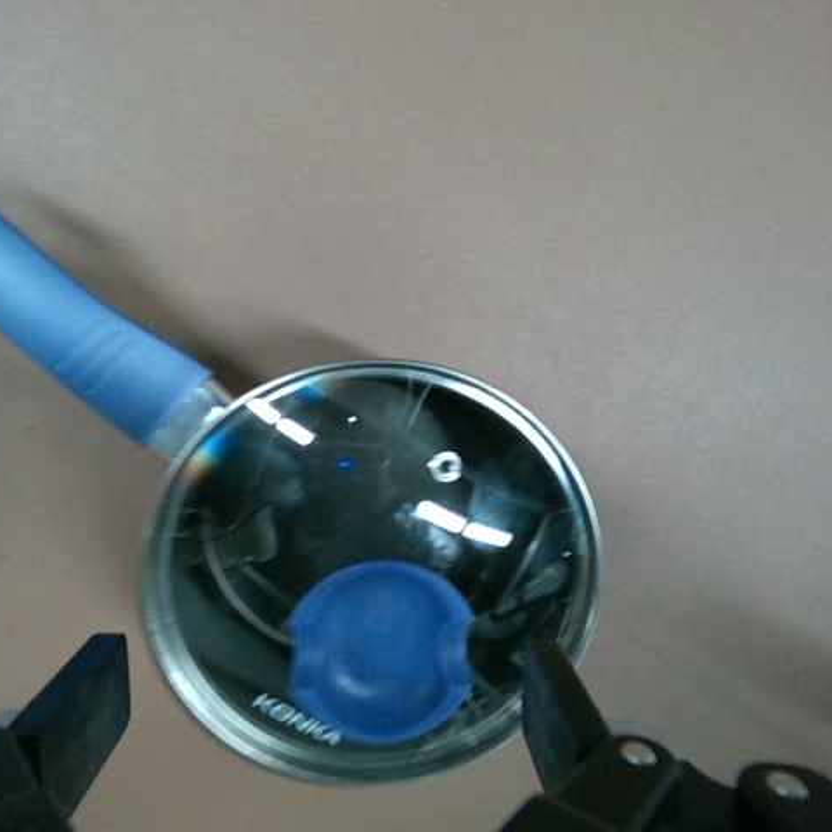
The blue lid knob — how far ahead of the fingertips along the approach axis?
A. 10.6 centimetres
B. 5.3 centimetres
C. 7.5 centimetres
D. 3.8 centimetres
D. 3.8 centimetres
How far across, left or right, is the blue lid knob from the jaws?
1.4 centimetres right
